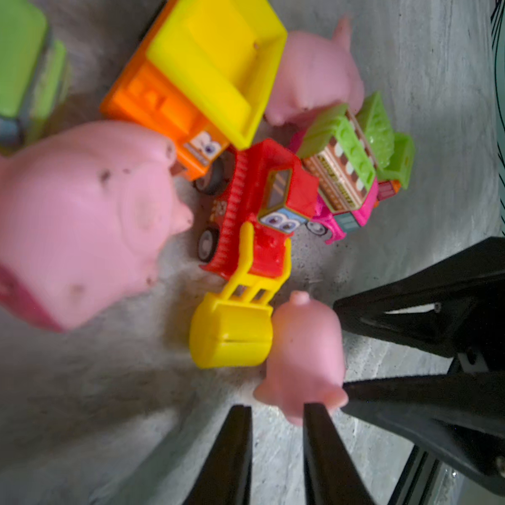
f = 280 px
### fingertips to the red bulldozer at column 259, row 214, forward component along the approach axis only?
1.8 cm

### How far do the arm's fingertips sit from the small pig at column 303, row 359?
2.0 cm

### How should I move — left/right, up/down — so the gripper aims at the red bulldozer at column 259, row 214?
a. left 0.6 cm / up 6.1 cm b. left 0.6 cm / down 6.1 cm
a. left 0.6 cm / up 6.1 cm

